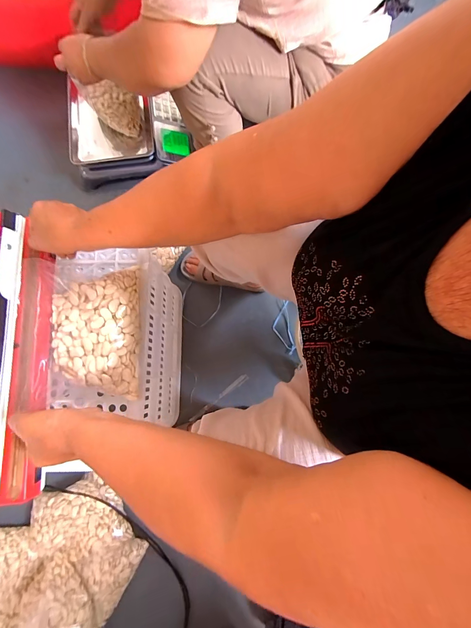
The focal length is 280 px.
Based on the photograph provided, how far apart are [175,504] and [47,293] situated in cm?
37.8

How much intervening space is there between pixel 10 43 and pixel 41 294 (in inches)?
39.37

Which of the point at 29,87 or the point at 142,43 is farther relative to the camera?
the point at 29,87

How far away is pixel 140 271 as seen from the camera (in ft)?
1.584

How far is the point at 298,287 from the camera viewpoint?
1.130ft

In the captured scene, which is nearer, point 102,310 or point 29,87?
point 102,310

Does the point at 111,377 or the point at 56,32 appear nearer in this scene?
the point at 111,377

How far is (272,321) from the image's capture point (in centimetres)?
79.4

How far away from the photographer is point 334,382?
0.281 m

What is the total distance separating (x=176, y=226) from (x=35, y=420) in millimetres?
288

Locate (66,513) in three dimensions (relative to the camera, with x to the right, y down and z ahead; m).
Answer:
(-0.394, 0.465, 0.640)

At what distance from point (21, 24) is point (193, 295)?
935 mm

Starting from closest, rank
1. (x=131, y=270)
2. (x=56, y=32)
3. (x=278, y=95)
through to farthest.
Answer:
(x=131, y=270), (x=278, y=95), (x=56, y=32)

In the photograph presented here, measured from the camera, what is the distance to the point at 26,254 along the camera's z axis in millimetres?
441

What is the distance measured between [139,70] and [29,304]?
42.8 cm

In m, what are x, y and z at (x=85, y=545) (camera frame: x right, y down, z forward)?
(-0.341, 0.524, 0.624)

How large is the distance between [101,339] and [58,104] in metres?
0.948

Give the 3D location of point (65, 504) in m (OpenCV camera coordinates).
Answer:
(-0.397, 0.445, 0.644)

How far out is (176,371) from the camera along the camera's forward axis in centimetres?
72.3

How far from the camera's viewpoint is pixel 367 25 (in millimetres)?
521

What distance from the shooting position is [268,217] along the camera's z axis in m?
0.318

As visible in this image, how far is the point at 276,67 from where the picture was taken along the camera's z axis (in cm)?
53.0

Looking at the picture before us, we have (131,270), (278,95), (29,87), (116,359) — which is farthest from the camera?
(29,87)
